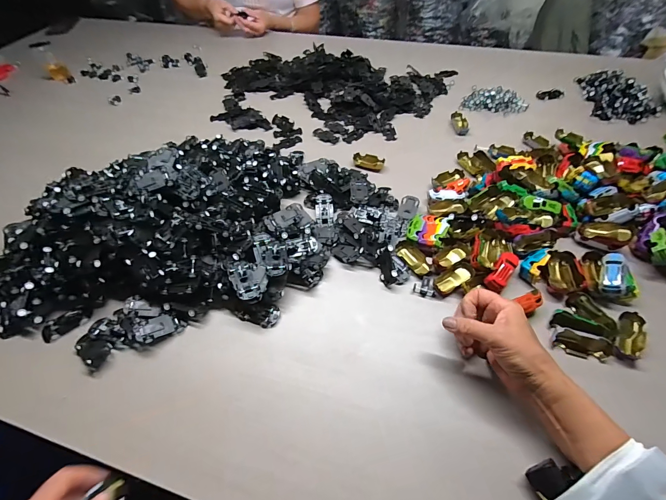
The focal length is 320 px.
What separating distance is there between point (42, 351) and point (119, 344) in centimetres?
11.2

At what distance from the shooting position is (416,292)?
1.554ft

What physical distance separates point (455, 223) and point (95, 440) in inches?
22.40

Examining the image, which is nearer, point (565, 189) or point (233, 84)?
point (565, 189)

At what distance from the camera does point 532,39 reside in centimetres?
169.5

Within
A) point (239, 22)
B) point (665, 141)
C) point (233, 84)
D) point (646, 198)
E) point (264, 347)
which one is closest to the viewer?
point (264, 347)

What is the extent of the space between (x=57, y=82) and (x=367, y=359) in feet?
3.904

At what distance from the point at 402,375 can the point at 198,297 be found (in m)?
0.302

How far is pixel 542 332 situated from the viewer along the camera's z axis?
434mm

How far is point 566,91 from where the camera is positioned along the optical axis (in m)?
0.794

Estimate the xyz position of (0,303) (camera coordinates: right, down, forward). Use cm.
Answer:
(-50.0, 8.1, 48.2)

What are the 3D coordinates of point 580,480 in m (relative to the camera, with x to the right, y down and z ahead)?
(0.228, 0.212, 0.296)

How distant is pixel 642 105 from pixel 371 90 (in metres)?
0.600

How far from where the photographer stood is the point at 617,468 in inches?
11.10

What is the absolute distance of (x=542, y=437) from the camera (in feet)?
1.126

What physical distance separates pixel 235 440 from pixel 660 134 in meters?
0.964

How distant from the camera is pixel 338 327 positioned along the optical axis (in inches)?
17.48

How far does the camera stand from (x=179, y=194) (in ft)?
1.632

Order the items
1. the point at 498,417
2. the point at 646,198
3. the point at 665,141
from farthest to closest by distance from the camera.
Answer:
the point at 665,141 → the point at 646,198 → the point at 498,417

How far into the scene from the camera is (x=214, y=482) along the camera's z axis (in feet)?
1.115

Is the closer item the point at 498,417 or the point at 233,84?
the point at 498,417

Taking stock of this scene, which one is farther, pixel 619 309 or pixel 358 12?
pixel 358 12

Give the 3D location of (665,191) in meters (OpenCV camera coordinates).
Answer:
(0.533, -0.094, 0.514)
